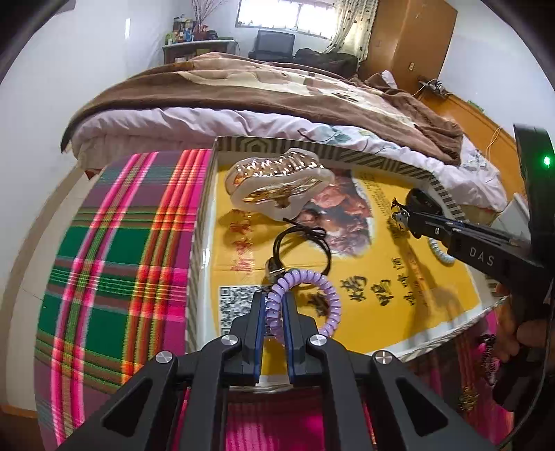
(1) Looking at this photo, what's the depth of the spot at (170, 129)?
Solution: ~41.9 cm.
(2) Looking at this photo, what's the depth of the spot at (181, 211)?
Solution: ~18.2 cm.
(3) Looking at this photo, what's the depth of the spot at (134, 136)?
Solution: ~41.0 cm.
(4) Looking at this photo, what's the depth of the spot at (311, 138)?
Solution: ~46.4 cm.
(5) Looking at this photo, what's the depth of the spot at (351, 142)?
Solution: ~47.5 cm.
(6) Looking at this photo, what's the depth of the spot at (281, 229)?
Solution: ~18.1 cm.
